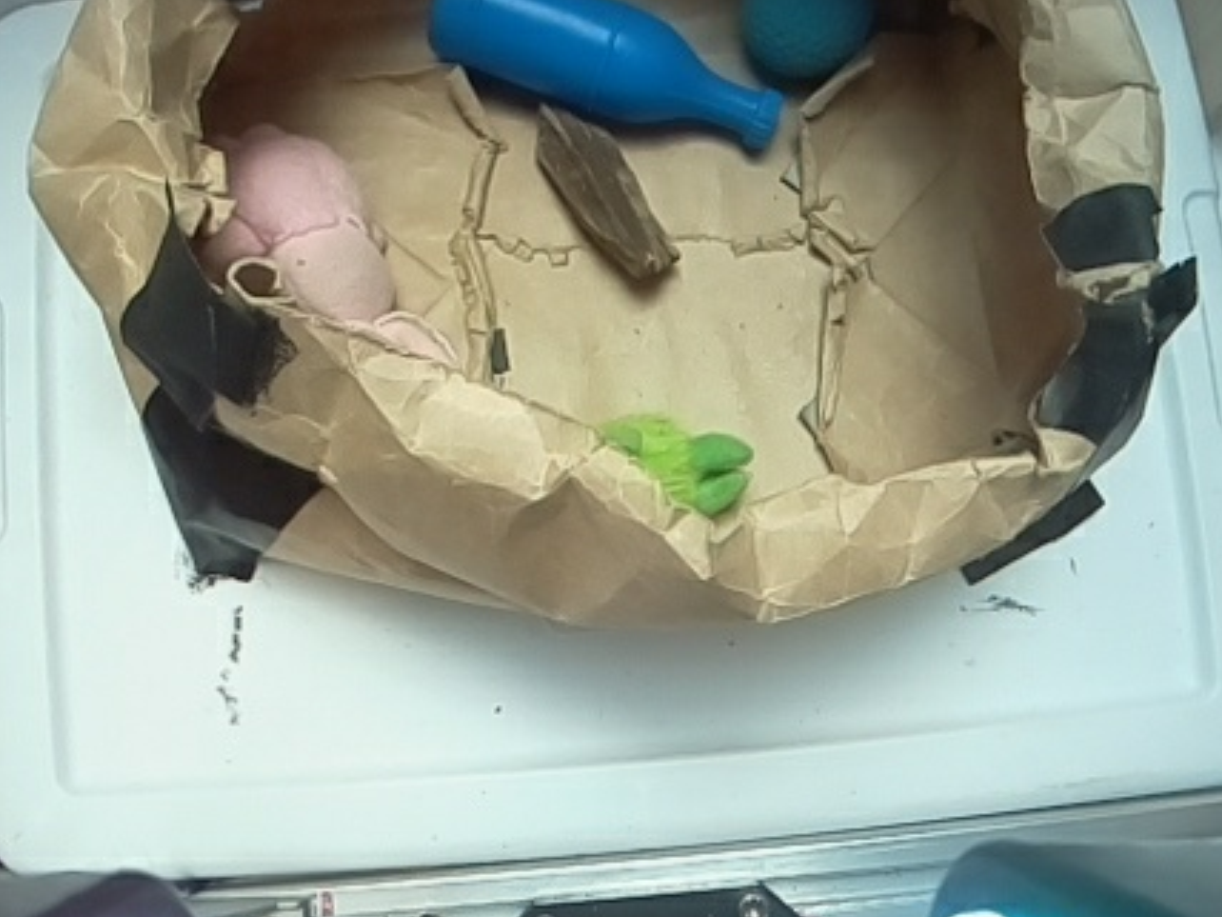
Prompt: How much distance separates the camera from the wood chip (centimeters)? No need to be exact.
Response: 28

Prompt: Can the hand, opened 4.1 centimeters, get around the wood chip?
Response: Yes.

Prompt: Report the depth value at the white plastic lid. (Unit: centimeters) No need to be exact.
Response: 29

